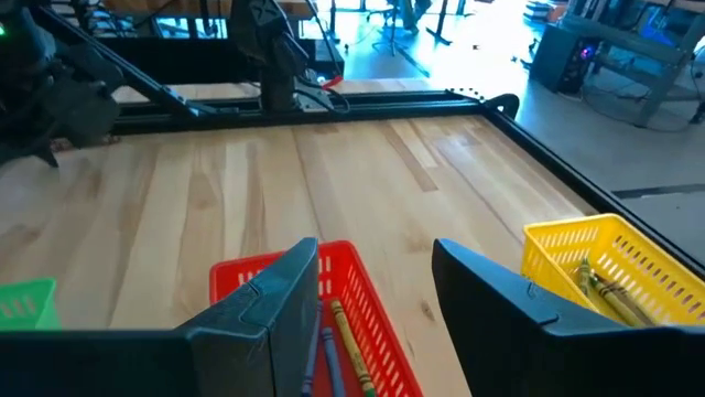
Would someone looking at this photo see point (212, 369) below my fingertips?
Yes
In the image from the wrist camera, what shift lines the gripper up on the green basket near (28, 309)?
Left 9.4 inches / down 4.2 inches
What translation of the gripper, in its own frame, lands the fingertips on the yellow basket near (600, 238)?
Right 9.3 inches / down 4.1 inches / forward 8.7 inches
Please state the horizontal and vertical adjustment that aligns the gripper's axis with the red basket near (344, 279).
Left 0.6 inches / down 4.5 inches
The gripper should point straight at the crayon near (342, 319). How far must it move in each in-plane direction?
Left 0.7 inches / down 5.5 inches
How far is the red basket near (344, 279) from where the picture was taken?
About 11.8 inches
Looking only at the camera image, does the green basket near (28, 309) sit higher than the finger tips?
No
